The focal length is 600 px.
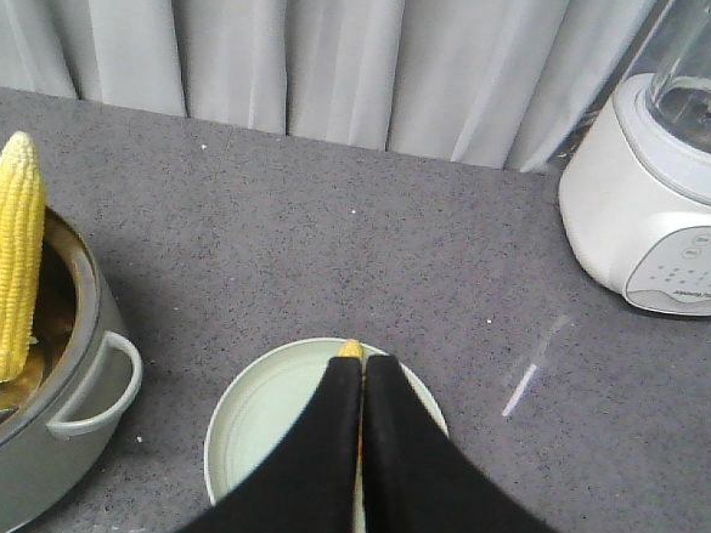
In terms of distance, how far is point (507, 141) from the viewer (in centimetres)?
74.1

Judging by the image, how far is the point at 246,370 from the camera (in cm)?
52.1

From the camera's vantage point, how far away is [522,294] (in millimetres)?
655

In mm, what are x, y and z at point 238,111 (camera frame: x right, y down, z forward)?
(-144, -193, 746)

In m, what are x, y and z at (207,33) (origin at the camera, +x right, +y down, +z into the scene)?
(-0.165, -0.261, 0.673)

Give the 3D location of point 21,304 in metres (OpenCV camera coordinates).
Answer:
(-0.232, 0.026, 0.429)

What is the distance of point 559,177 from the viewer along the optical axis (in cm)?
74.5

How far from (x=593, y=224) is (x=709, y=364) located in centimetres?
18.8

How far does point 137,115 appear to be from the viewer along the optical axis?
29.40 inches

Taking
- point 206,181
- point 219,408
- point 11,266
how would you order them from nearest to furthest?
point 11,266 → point 219,408 → point 206,181

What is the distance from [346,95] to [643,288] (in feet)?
1.286

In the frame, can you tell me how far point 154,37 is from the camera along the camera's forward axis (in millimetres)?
662

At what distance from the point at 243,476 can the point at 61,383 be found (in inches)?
6.75

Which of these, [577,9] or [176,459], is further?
[577,9]

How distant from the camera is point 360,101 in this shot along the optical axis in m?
0.712

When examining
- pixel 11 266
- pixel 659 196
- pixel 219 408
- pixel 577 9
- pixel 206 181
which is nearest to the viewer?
pixel 11 266

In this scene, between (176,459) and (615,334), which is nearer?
(176,459)

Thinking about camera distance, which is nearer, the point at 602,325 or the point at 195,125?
the point at 602,325

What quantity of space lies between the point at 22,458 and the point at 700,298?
1.998ft

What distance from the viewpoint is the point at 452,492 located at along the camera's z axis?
0.072 m

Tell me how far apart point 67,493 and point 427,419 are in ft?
1.543

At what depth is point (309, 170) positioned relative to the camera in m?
0.732

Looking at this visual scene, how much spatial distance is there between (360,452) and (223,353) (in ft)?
1.582
